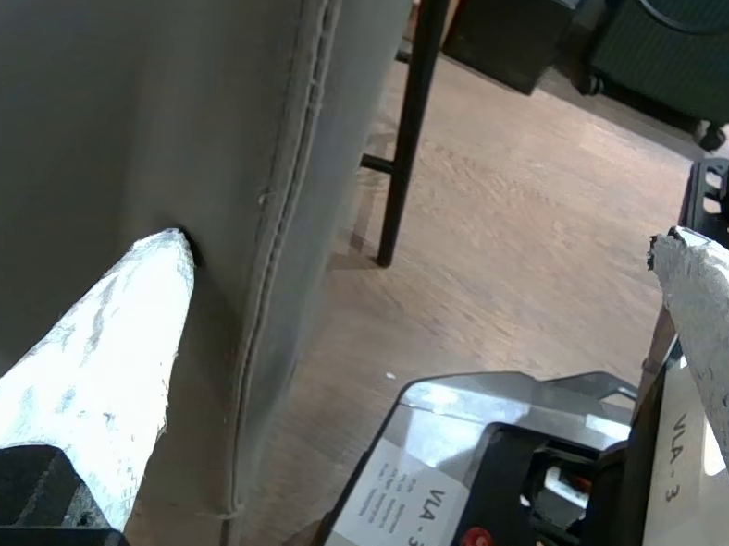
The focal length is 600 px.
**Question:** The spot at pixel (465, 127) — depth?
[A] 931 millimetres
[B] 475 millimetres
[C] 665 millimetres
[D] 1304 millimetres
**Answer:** D

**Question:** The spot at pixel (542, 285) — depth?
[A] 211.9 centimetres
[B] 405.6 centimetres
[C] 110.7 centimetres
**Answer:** C

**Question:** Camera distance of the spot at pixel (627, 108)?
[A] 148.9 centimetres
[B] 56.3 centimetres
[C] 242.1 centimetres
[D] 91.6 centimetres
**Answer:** A

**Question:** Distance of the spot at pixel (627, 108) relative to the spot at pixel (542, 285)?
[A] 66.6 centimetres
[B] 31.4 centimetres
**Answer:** A

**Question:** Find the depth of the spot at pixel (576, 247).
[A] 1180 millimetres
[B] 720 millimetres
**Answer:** A

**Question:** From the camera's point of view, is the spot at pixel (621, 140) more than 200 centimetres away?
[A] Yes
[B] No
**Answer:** B

